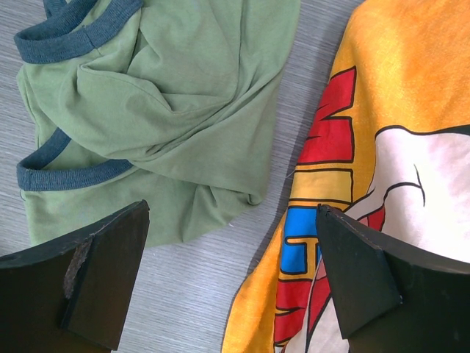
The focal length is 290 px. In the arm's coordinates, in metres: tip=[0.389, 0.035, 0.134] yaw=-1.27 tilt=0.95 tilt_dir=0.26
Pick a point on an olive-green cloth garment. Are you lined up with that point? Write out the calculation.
Olive-green cloth garment: at (150, 95)
Spot straight below the gripper: (225, 205)
Offset right in the image ≈ -0.057 m
Offset up in the image ≈ 0.080 m
Image right, in the arm's axes = (cos(yaw), sin(yaw)) = (cos(-1.27), sin(-1.27)) = (0.296, -0.955)
Image up, in the arm's axes = (-sin(yaw), cos(yaw)) = (0.955, 0.296)
Move = offset right * image right + offset up * image up = -0.057 * (0.296, -0.955) + 0.080 * (0.955, 0.296) = (0.060, 0.078) m
Goal = tip + move = (0.389, 0.035) + (0.060, 0.078) = (0.449, 0.113) m
Length of the move = sqrt(0.060^2 + 0.078^2) = 0.098 m
Lined up (within 0.02 m)? 0.098 >= 0.02, so no
